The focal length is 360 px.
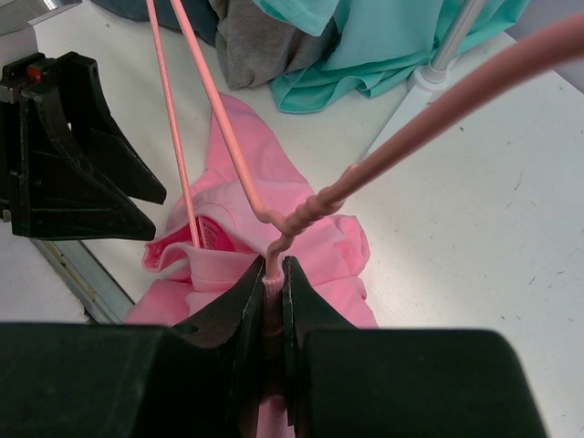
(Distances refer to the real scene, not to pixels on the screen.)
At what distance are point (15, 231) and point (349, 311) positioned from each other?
307 mm

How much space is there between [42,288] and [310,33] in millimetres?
382

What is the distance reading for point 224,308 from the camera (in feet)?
0.291

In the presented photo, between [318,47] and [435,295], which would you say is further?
[318,47]

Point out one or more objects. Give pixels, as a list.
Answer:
- thin pink wire hanger (216,104)

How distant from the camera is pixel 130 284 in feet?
1.306

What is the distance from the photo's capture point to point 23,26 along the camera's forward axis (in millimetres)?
198

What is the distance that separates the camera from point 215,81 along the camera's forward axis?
49.6 cm

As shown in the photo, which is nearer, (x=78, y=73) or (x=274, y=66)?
(x=78, y=73)

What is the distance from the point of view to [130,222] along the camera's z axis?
0.257m

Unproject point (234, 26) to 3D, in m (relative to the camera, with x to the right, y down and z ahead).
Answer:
(-0.067, -0.233, 0.416)

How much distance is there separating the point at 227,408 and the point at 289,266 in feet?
0.213

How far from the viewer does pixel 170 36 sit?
0.511 meters

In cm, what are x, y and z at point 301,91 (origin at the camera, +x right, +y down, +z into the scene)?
(1.3, -18.4, 49.6)

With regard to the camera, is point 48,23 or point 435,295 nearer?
point 435,295

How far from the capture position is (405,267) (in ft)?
1.447

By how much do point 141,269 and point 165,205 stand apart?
80 millimetres

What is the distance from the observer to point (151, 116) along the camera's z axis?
46.8cm
